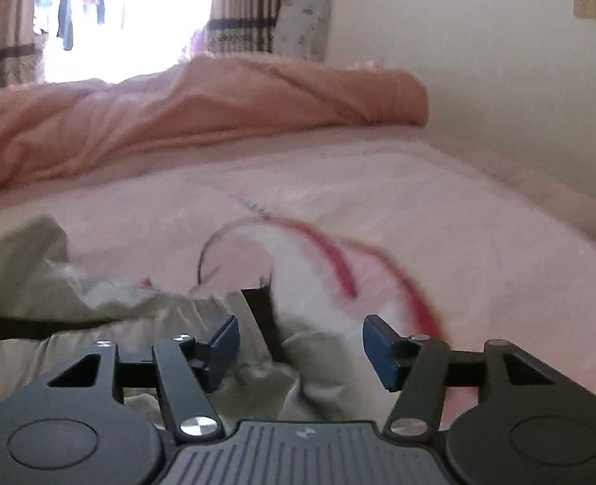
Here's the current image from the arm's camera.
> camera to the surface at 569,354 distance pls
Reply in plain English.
About 179 millimeters.
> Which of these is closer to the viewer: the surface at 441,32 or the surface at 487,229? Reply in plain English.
That's the surface at 487,229.
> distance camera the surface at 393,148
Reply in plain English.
Somewhere near 542 millimeters.
